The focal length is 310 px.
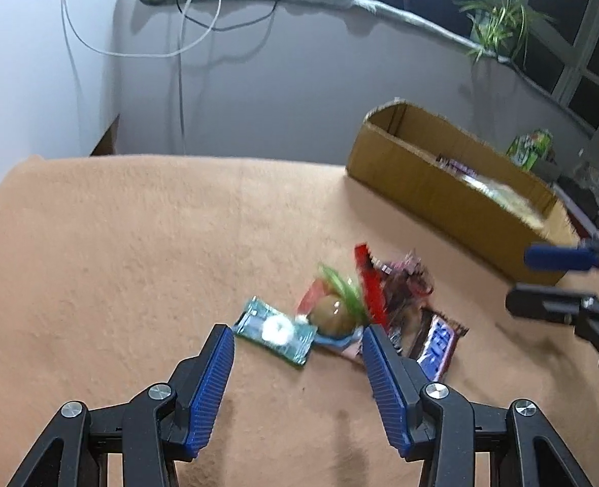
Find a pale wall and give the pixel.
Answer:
[0, 65]

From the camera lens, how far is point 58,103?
303 mm

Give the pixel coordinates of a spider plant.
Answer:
(502,15)

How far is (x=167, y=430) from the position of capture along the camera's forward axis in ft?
0.216

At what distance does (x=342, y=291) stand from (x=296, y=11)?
0.580 metres

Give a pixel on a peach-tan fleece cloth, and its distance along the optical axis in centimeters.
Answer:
(101, 244), 18.8 centimeters

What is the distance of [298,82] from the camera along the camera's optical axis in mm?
613

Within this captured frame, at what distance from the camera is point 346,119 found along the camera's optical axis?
2.280ft

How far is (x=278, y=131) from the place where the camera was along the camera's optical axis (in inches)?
27.35

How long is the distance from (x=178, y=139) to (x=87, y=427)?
0.706 meters

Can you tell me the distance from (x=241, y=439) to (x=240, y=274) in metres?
0.104

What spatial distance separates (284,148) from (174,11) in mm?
412

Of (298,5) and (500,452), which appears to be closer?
(500,452)

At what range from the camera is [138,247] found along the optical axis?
0.194 m

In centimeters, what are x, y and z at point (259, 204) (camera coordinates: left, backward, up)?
(3.3, -25.1, 3.1)

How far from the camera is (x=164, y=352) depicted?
151mm

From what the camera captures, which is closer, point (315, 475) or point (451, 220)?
point (315, 475)

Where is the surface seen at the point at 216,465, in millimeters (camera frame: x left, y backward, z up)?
(39, -117, -105)

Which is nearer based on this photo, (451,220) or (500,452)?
(500,452)

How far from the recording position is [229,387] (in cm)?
14.8
